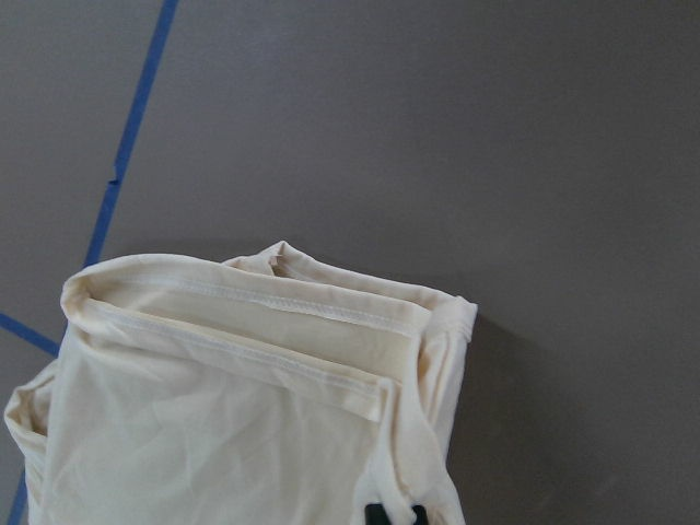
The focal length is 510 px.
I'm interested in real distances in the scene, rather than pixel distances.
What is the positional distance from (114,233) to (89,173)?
0.04 metres

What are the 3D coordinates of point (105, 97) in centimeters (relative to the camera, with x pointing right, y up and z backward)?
(-16.1, 10.7, -33.0)

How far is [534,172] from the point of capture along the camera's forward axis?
26.7 cm

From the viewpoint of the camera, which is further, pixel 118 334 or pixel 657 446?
pixel 118 334

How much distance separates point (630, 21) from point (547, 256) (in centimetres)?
12.3

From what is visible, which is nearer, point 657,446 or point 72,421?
point 657,446

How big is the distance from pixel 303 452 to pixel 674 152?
249 millimetres

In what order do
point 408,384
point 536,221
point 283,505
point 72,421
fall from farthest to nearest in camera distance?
point 72,421, point 283,505, point 536,221, point 408,384

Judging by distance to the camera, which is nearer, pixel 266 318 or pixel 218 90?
pixel 266 318

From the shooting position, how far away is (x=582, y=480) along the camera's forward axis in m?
0.27

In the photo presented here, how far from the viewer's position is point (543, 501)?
0.28 meters

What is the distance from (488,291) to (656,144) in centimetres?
11.0

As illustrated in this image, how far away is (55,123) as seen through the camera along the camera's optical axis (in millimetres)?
342

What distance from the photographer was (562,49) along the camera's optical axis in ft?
0.85

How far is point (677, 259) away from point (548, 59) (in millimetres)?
121

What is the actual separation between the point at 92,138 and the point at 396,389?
257 millimetres

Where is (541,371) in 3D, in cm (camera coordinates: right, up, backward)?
(10.3, -6.0, -27.3)

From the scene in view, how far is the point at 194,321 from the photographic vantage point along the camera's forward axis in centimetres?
29.7

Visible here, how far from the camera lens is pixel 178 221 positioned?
0.32 meters

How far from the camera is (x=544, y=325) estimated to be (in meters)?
0.27

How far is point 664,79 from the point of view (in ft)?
0.81

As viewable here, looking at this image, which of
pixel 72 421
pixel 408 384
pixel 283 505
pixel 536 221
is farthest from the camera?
pixel 72 421

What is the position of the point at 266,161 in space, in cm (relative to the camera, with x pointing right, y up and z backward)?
(-5.1, 6.0, -30.5)
